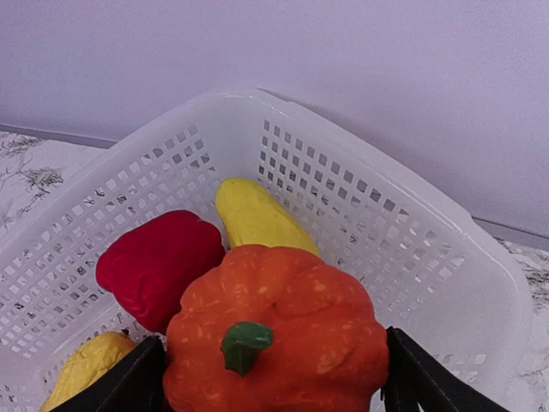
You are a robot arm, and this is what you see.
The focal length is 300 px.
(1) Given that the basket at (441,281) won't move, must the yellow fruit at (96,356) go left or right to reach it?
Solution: right
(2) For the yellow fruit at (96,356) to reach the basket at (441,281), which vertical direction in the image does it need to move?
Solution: up
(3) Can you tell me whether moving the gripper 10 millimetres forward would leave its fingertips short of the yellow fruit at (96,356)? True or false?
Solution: True
